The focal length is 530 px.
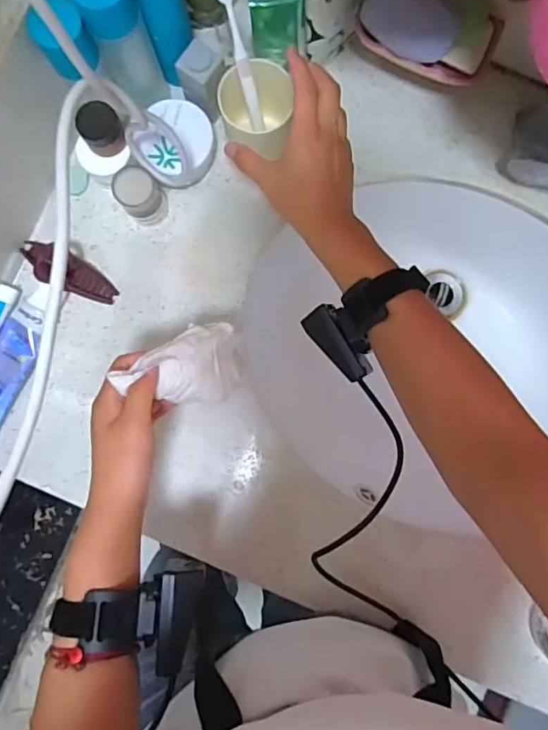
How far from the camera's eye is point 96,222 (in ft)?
1.757

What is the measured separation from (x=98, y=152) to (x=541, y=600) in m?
0.493

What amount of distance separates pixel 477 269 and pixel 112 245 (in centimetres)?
45.6

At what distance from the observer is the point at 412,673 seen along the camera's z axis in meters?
0.424

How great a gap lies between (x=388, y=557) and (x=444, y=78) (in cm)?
46.2

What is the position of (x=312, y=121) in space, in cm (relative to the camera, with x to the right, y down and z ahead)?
(3.1, -19.6, 41.6)

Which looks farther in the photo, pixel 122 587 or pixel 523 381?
pixel 523 381

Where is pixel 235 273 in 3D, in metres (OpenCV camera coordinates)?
(-0.039, -0.094, 0.538)

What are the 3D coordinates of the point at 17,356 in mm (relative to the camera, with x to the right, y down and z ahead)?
(-249, -9, 514)

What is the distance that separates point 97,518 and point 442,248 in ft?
1.819

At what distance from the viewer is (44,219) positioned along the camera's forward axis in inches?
20.78

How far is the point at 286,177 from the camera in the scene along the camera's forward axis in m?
0.424

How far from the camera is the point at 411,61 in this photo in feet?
1.537

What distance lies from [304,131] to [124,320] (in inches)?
9.93

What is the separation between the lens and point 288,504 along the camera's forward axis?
0.527m

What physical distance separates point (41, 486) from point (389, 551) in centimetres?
34.8

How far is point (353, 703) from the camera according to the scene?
0.308m

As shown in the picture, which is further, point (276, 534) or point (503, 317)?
point (503, 317)

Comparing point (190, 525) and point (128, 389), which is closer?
point (128, 389)

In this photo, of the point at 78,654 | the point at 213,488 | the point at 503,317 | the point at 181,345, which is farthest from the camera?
the point at 503,317

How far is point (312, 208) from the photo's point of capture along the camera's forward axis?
0.418m

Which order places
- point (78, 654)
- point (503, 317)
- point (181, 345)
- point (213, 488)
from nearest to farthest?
point (78, 654)
point (181, 345)
point (213, 488)
point (503, 317)

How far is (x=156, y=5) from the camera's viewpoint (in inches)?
16.50
